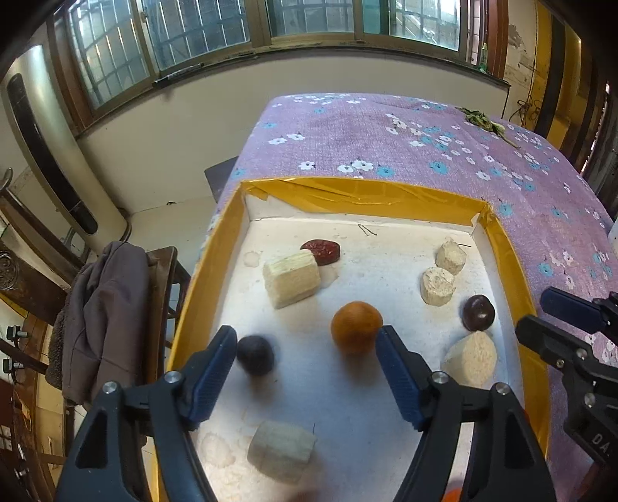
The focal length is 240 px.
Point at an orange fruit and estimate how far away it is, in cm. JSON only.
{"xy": [355, 324], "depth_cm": 12.7}
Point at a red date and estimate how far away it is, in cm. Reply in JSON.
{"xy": [327, 251], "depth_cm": 17.3}
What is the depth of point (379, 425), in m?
0.11
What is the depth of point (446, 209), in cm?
18.1
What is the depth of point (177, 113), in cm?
94.4
